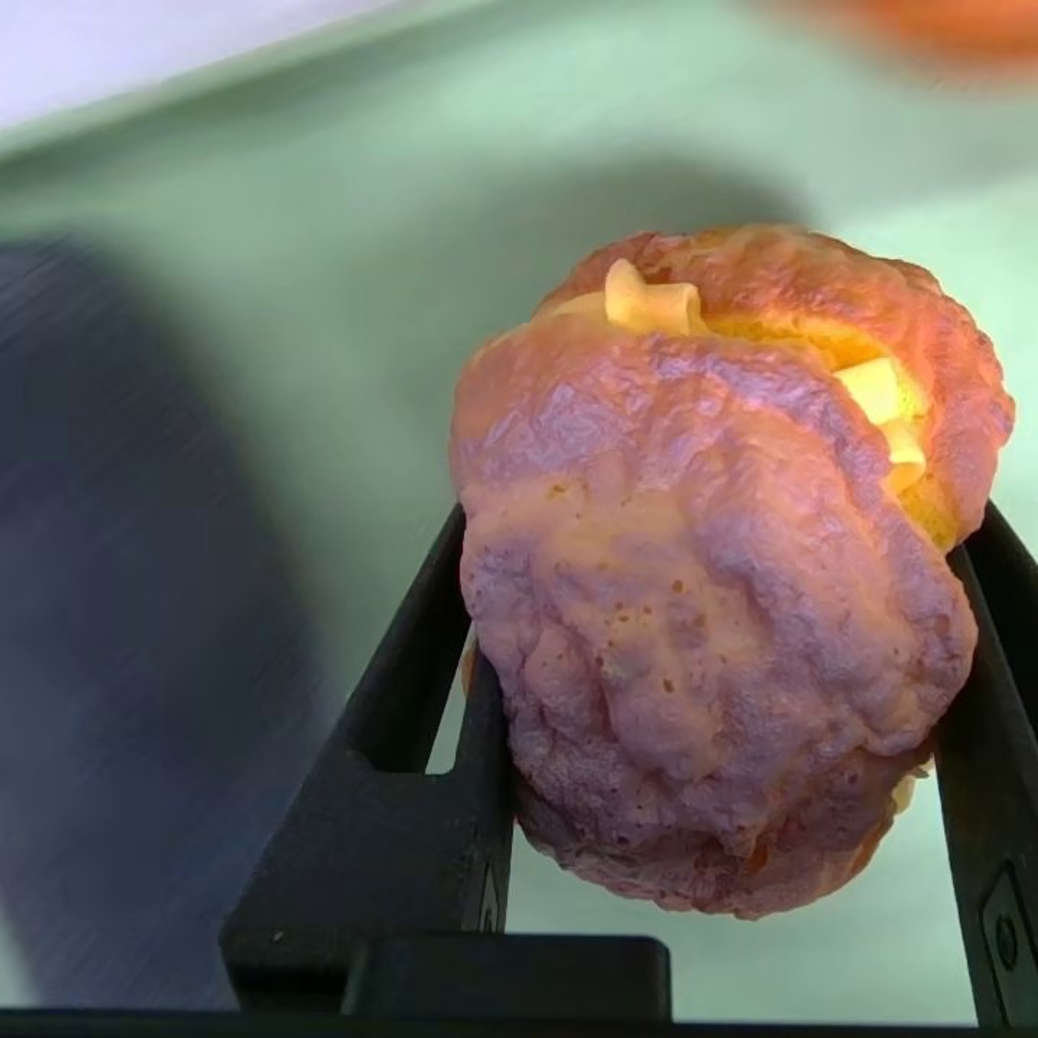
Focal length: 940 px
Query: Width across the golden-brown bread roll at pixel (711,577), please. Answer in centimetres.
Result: ~5.0 cm
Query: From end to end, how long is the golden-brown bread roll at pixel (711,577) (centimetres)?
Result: ~7.7 cm
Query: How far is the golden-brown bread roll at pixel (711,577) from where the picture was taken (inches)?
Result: ~3.5 in
